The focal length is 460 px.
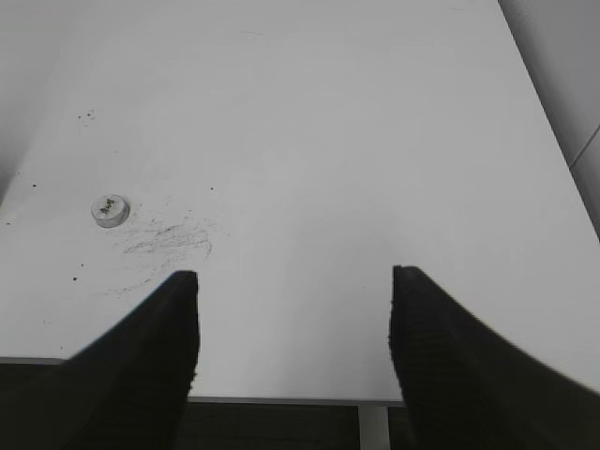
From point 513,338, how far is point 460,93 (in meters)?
0.28

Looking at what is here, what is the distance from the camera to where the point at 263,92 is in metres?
0.52

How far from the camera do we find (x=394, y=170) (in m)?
0.45

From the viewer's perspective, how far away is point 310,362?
34.2 cm

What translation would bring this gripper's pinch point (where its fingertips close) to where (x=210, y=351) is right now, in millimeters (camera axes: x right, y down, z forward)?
(-68, 82, 225)

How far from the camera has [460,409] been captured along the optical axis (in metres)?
0.08

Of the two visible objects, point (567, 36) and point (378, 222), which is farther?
point (567, 36)

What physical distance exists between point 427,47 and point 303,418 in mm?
848

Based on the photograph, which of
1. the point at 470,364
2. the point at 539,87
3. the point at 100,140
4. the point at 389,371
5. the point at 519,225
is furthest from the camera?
the point at 539,87

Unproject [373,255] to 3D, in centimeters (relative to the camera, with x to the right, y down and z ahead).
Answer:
(6.1, 4.1, 39.6)

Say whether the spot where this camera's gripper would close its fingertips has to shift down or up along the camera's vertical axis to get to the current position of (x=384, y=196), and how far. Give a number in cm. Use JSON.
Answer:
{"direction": "up", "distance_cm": 3.6}

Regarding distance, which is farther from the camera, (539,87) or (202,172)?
(539,87)

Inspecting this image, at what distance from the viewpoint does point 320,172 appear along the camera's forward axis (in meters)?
0.45

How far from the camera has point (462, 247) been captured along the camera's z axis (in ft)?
1.31

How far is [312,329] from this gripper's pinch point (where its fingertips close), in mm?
245

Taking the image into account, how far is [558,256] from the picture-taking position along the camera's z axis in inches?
15.61

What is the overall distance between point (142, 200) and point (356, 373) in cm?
24.5

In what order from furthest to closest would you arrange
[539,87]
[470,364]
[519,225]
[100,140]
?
1. [539,87]
2. [100,140]
3. [519,225]
4. [470,364]

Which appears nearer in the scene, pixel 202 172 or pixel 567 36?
pixel 202 172

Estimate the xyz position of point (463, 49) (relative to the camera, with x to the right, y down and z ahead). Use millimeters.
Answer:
(197, -194, 567)

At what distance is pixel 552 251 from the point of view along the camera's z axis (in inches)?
15.74

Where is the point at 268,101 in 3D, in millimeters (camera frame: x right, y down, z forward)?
(-37, -117, 509)

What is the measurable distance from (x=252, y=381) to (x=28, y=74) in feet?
1.44

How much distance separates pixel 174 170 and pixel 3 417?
1.319 feet

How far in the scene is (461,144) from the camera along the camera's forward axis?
47.2cm

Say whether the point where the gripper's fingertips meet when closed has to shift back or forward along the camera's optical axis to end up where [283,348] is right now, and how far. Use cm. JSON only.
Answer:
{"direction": "forward", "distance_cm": 22.7}

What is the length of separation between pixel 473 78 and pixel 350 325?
0.34 meters
